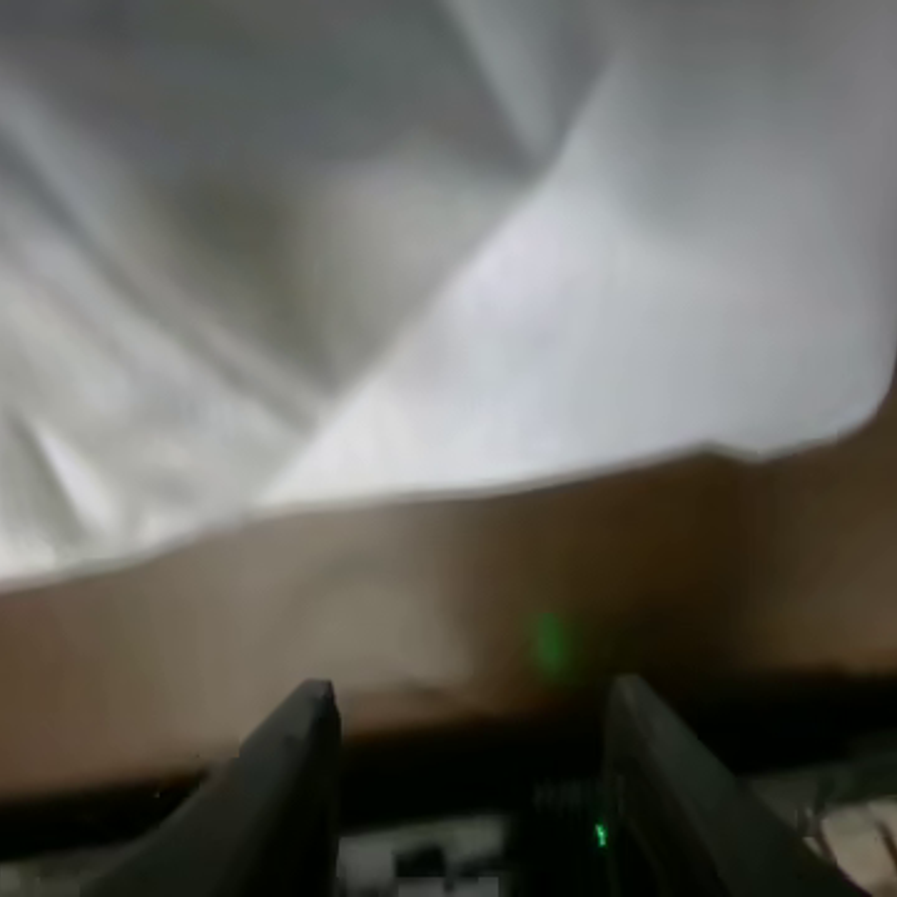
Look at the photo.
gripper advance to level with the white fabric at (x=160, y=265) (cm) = 8.7
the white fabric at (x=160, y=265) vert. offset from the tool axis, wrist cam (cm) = 3.7 up
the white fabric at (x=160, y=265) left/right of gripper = left
